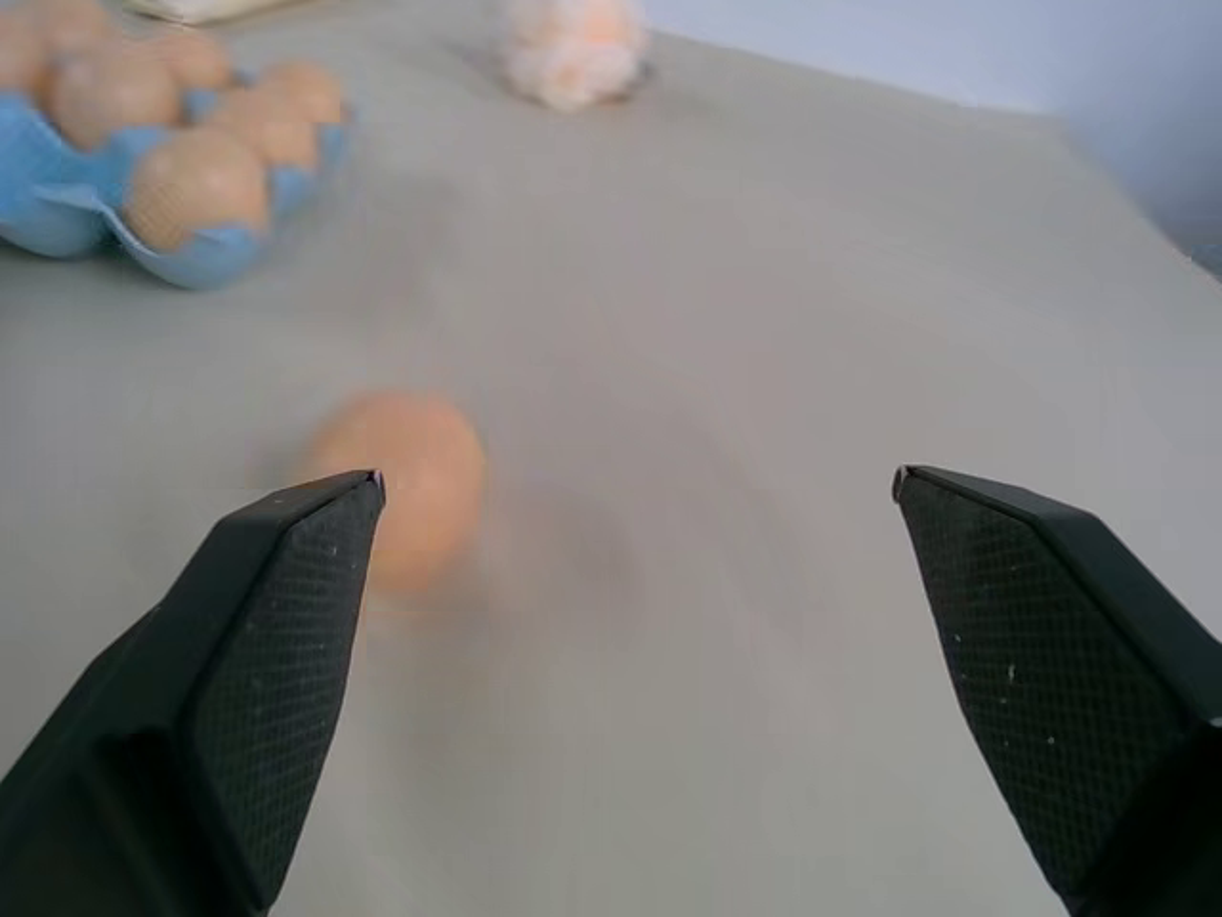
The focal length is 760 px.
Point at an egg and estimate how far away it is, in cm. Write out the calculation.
Position in the image: (201, 180)
Endpoints: (129, 199), (264, 174)
Apparent size = √((264 − 129)² + (199 − 174)²) = 137 px
Physical size ≈ 4.2 cm
Distance from the camera = focal length × physical size / apparent size = 760 × 4.2 / 137 = 23.3 cm
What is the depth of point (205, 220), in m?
0.25
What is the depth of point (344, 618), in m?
0.09
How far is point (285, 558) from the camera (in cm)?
7.3
